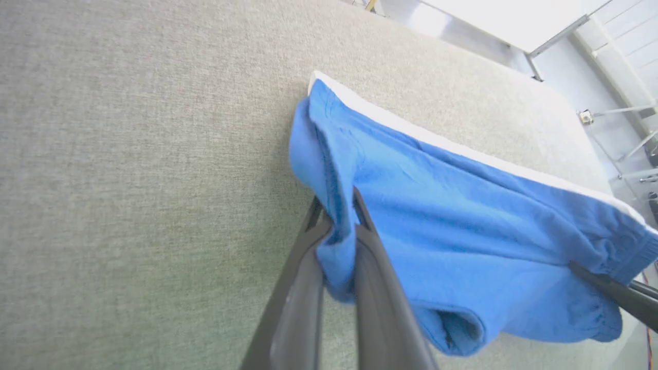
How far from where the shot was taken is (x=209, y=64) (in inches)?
6.42

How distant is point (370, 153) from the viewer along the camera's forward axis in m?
0.17

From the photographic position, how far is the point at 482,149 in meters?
0.27

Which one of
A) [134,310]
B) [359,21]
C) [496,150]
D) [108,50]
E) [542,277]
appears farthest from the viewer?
[496,150]

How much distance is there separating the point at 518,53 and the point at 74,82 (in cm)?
192.6

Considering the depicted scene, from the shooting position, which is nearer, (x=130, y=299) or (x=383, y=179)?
(x=130, y=299)

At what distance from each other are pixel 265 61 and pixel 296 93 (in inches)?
1.28

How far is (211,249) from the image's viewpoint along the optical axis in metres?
0.13

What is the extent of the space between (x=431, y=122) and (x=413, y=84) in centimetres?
4.5

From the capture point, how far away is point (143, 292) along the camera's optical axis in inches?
4.35

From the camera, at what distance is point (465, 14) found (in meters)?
1.09

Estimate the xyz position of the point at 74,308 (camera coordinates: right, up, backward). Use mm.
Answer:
(-106, -56, -99)

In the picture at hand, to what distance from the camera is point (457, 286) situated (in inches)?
6.09

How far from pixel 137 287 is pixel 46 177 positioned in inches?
2.59

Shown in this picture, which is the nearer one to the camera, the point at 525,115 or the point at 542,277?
the point at 542,277

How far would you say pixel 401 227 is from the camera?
0.17m

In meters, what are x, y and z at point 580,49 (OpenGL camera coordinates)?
(2.404, 1.189, -2.248)

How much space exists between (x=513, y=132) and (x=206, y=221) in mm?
371

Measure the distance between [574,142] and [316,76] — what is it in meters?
0.52

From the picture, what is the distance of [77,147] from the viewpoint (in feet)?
0.39

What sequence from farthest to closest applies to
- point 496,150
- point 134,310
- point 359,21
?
point 496,150 > point 359,21 > point 134,310

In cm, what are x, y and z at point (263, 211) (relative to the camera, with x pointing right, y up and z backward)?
(-3.6, -2.1, -14.5)

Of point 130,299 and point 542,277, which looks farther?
point 542,277
